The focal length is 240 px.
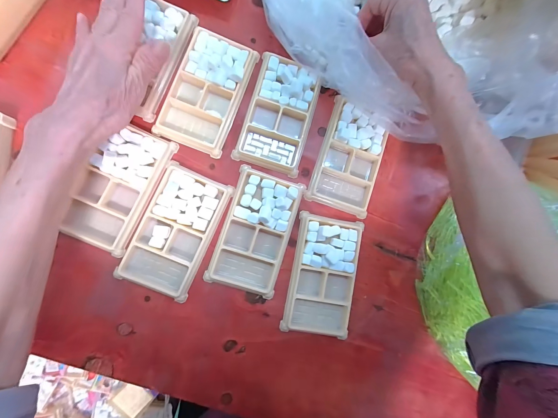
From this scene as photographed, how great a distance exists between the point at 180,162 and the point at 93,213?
10.6 centimetres

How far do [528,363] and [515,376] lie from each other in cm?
1.3

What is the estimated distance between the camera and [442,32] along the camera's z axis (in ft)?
0.977

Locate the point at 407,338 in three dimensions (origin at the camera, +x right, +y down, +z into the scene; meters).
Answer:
(0.156, 0.158, 0.294)

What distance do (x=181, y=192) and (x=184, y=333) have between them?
0.513ft

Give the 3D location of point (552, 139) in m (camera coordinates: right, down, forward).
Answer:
(0.337, -0.085, 0.299)

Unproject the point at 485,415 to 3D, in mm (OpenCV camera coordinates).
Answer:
(164, 164, 193)

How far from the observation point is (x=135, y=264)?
262mm

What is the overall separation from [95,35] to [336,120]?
248 mm

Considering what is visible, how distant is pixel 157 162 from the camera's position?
0.266 metres

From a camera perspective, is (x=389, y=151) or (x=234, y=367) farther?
(x=389, y=151)

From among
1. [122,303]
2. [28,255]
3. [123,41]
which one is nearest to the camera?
[28,255]

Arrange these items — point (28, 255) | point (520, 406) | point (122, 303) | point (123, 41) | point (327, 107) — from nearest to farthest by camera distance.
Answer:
point (520, 406) < point (28, 255) < point (123, 41) < point (122, 303) < point (327, 107)

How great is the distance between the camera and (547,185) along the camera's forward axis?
29.7 cm

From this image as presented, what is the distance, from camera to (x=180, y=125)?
0.278m

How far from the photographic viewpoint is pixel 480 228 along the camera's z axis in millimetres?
208

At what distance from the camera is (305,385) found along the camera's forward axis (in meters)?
0.281

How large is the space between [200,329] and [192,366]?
0.133 ft

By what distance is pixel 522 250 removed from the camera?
187 millimetres

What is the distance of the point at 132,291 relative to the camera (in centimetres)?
26.1

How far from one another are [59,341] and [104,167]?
186mm

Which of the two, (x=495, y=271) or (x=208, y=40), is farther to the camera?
(x=208, y=40)
